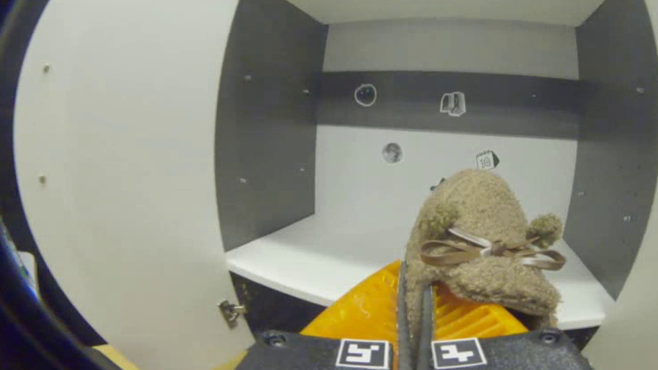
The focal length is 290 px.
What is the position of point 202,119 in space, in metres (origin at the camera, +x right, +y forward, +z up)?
(-0.155, 0.310, 0.079)

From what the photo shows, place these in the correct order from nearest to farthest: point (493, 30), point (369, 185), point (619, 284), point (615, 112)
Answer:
point (619, 284) < point (615, 112) < point (493, 30) < point (369, 185)

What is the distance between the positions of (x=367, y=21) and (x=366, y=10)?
2.25 inches

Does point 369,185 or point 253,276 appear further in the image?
point 369,185

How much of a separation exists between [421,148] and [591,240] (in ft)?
1.078

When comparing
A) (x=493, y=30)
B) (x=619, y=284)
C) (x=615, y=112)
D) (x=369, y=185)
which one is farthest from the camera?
(x=369, y=185)

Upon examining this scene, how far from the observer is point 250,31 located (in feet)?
1.106

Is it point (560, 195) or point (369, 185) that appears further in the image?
point (369, 185)

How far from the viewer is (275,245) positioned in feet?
1.430

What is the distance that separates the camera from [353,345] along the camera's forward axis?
0.074 m

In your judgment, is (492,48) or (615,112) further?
(492,48)

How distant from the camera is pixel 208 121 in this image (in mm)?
320

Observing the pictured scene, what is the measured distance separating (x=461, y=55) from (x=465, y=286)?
450mm

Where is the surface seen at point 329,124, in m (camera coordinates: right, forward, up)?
(-0.002, 0.546, 0.132)

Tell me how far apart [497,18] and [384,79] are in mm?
240

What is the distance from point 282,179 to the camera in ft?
1.599

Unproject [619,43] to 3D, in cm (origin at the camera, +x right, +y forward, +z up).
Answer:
(32.0, 15.6, 17.8)

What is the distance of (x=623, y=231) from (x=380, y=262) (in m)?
0.313

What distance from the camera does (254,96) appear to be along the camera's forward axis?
1.264ft

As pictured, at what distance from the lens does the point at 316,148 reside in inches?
22.47

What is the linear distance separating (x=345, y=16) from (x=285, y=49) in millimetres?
140

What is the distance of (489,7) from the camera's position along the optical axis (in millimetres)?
305

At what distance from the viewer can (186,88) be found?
0.276 m
